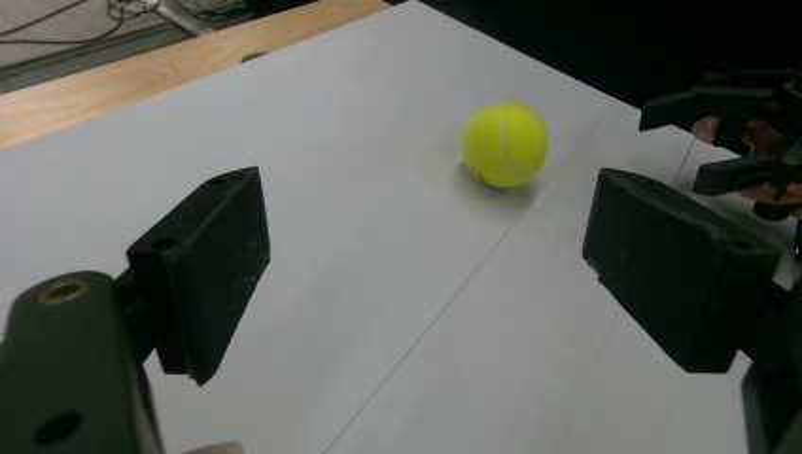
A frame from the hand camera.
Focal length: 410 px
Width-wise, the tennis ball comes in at 6.3 centimeters.
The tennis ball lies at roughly 29.9 centimeters from the camera.
